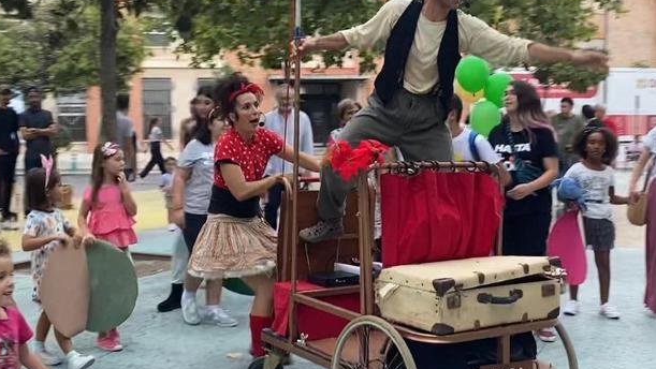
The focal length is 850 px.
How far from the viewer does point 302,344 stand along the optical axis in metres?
4.75

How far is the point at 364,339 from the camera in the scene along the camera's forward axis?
4.27 metres

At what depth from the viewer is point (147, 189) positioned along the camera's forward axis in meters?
18.9

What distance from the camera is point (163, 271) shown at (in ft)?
28.9

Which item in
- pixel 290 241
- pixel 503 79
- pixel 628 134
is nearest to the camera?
pixel 290 241

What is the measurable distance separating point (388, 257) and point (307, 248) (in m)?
1.04

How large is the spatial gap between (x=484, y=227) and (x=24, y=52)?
818 inches

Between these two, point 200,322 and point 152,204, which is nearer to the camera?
point 200,322

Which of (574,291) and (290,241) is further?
(574,291)

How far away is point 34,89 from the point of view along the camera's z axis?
12051mm

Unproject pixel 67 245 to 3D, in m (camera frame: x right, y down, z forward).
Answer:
(-1.63, 0.38, 5.28)

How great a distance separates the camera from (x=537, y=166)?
6.11 meters

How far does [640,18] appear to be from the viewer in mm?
49875

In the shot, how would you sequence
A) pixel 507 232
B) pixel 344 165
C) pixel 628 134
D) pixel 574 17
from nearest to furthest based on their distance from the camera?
1. pixel 344 165
2. pixel 507 232
3. pixel 574 17
4. pixel 628 134

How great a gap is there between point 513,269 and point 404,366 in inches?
28.2

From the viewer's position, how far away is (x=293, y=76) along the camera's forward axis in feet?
17.3

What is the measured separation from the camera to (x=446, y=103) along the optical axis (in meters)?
4.84

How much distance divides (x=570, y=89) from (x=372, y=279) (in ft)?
42.4

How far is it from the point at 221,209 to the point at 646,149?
4.05 metres

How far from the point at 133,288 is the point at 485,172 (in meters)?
2.46

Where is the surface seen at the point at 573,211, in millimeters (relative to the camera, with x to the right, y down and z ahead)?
(1991, 221, 6926)

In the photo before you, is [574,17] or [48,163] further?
[574,17]

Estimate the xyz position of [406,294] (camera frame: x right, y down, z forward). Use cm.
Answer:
(37, 51, 398)
